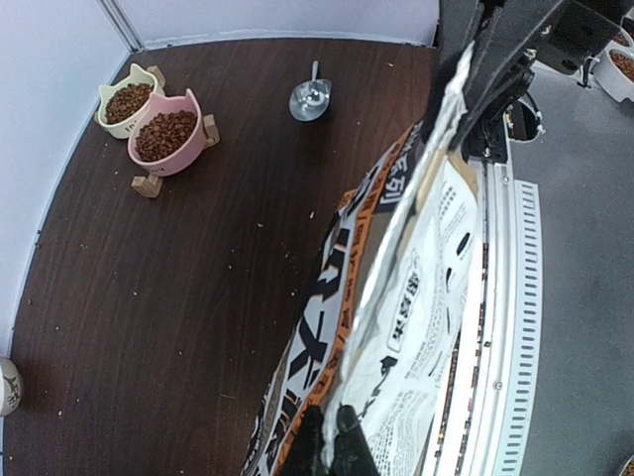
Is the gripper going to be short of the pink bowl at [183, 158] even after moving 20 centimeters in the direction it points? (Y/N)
Y
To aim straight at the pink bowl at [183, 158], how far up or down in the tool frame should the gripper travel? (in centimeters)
up 2.4 centimeters
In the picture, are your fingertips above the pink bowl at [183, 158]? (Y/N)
N
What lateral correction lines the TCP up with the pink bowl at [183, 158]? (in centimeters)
left 20.7 centimeters
